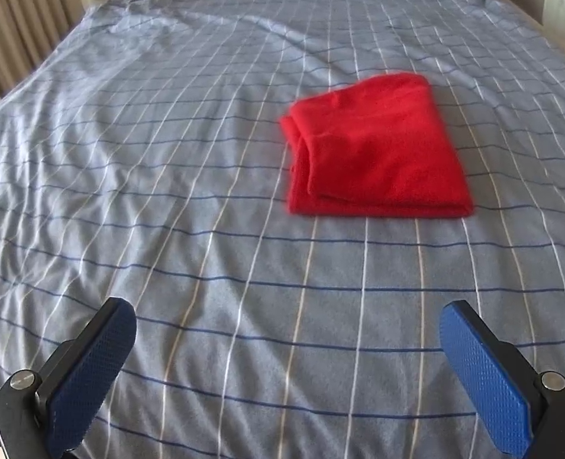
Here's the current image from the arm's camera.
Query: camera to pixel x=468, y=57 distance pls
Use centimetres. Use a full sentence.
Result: Relative to the camera, pixel x=468, y=57 sits at a depth of 56.5 cm.
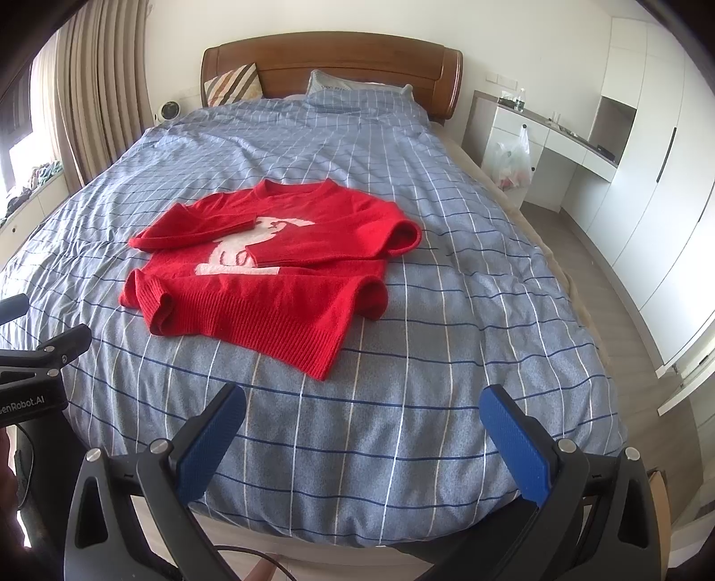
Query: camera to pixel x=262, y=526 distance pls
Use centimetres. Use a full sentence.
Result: Relative to the camera, pixel x=262, y=526 sits at a depth of 21.4 cm.
